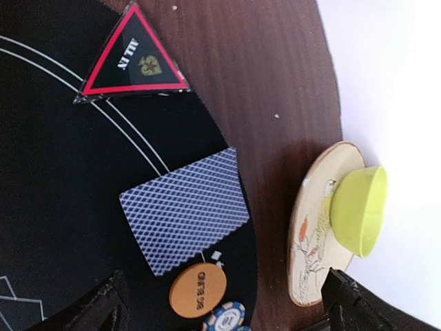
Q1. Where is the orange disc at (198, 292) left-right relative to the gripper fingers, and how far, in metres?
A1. left by 0.021 metres

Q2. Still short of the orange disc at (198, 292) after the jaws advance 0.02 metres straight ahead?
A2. yes

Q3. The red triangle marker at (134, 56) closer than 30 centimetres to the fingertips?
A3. yes

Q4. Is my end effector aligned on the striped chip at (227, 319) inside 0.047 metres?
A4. no

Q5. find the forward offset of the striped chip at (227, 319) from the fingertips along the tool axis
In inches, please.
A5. ~1.6 inches

